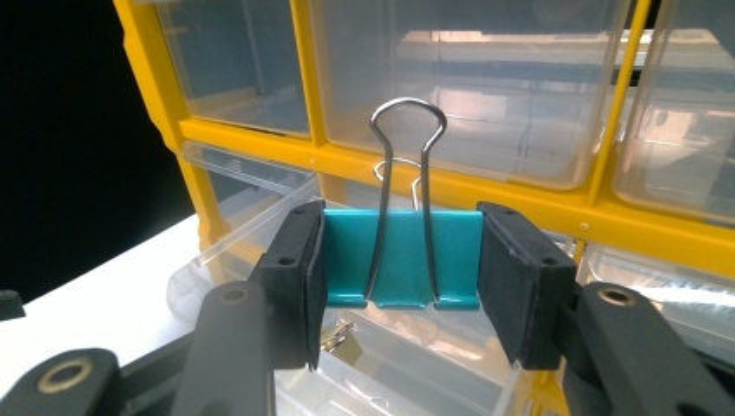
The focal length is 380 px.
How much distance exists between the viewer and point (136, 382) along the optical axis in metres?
0.063

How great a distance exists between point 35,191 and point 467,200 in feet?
2.897

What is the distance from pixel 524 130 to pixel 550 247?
2.77 inches

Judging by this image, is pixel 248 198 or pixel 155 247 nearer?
pixel 248 198

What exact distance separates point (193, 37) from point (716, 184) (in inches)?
10.21

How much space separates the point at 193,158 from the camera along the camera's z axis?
0.832 ft

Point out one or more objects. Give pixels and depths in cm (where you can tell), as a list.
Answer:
- gold clip (344, 344)
- teal binder clip (401, 259): 9.8 cm

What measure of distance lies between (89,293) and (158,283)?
80 millimetres

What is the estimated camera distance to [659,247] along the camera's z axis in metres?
0.114

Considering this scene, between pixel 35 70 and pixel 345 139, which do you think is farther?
pixel 35 70

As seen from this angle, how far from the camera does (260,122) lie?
0.221 metres

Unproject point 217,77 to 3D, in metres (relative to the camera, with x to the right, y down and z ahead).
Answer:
(-0.093, -0.081, 0.234)

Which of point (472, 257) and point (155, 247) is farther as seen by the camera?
point (155, 247)

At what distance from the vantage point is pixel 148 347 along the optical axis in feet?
1.184

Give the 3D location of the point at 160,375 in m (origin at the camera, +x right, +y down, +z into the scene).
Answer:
(-0.036, 0.029, 0.065)

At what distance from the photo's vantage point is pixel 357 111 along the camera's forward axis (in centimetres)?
17.2

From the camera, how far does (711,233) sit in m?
0.108

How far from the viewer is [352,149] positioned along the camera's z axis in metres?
0.182
